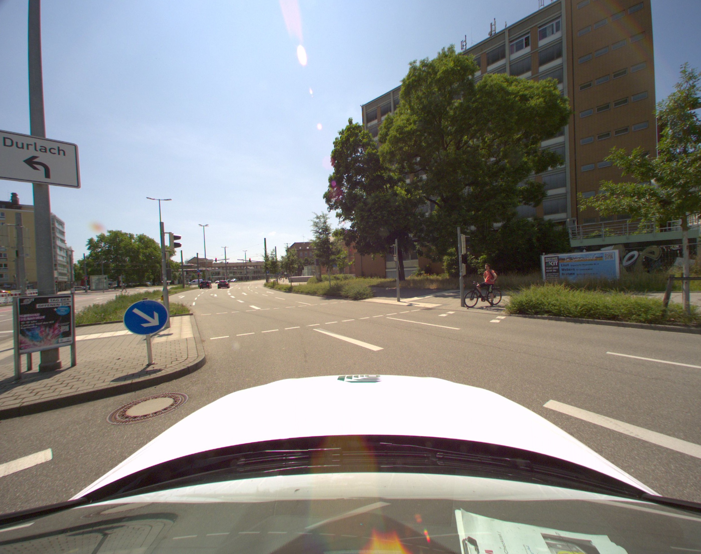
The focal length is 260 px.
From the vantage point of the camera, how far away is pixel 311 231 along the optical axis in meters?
21.7

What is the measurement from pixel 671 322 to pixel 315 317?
10126mm

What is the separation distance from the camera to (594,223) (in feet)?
49.7

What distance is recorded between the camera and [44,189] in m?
4.43

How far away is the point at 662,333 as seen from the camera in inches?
238

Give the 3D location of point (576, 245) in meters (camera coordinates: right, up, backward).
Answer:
(13.31, 1.80, -15.76)

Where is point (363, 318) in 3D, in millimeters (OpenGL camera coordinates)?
(308, -1569, -9622)

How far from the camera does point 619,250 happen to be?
14500 mm

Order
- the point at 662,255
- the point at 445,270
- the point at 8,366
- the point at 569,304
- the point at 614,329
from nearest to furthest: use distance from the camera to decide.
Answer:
the point at 8,366, the point at 614,329, the point at 569,304, the point at 662,255, the point at 445,270

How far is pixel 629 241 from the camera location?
1430 centimetres

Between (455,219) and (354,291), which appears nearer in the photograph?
(354,291)

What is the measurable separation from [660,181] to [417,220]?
557 inches

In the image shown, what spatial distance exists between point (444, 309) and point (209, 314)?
1065 cm

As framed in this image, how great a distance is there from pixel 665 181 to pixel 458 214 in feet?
46.5

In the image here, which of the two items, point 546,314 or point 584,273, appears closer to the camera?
point 546,314

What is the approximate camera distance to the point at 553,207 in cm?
3819

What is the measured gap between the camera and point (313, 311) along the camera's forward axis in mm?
12259

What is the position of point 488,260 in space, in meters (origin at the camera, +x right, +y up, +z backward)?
(13.01, 1.48, -25.70)

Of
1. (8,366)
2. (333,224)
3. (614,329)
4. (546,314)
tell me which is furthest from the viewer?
(333,224)

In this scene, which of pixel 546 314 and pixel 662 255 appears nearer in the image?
pixel 546 314

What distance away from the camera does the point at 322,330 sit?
763 cm

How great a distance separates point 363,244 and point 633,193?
21477 millimetres

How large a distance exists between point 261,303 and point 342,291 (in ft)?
18.2
